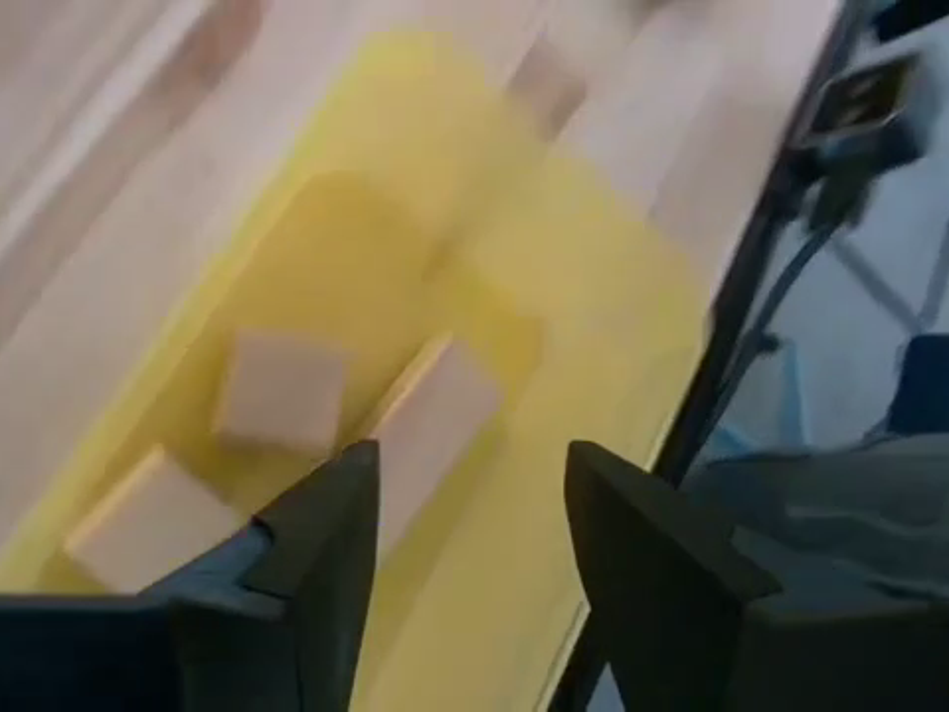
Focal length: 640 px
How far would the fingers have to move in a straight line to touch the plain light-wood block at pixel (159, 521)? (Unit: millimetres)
About 89 mm
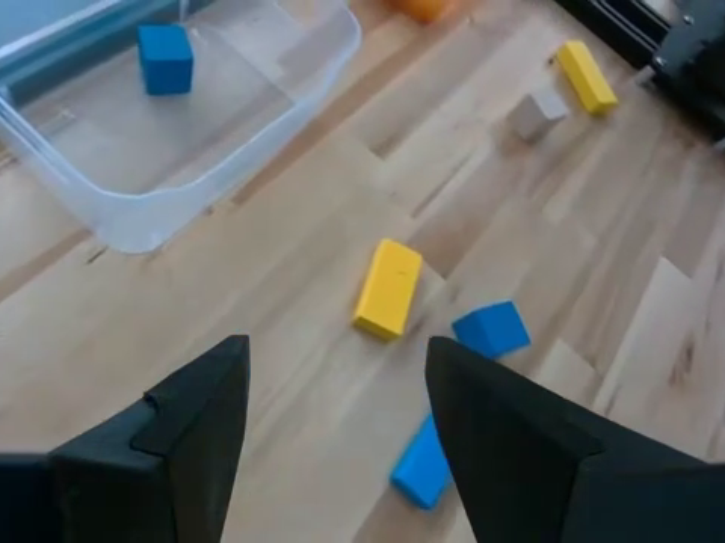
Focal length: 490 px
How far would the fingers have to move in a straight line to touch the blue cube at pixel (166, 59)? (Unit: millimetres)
About 264 mm
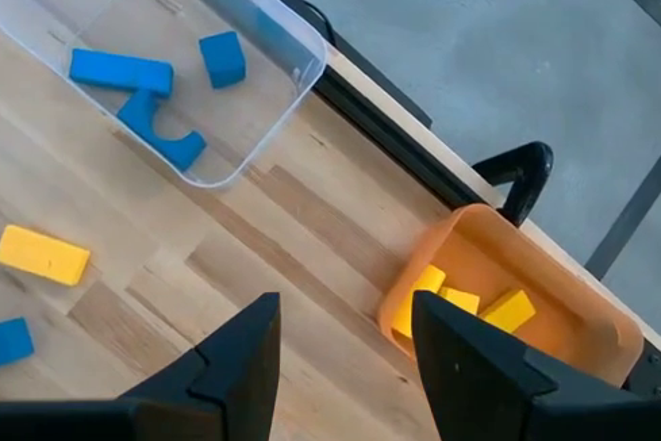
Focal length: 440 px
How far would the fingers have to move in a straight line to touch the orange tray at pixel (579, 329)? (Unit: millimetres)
About 386 mm
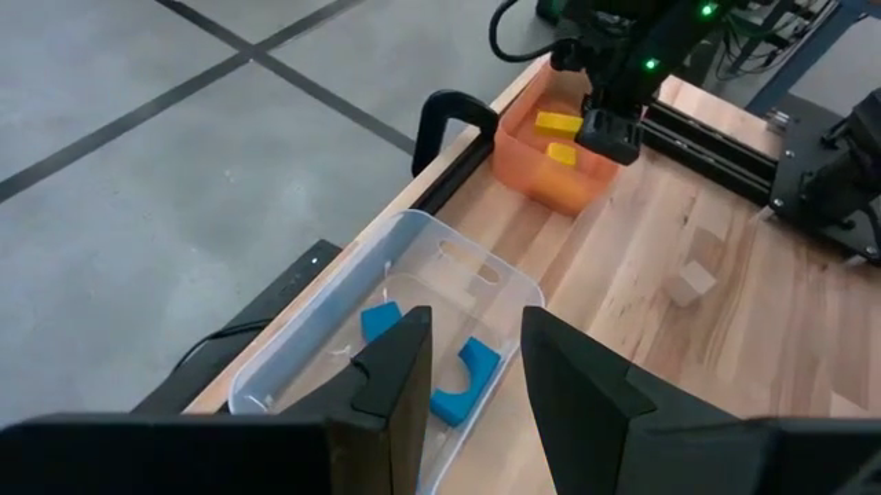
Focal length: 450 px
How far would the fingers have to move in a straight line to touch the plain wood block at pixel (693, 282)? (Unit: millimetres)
About 387 mm
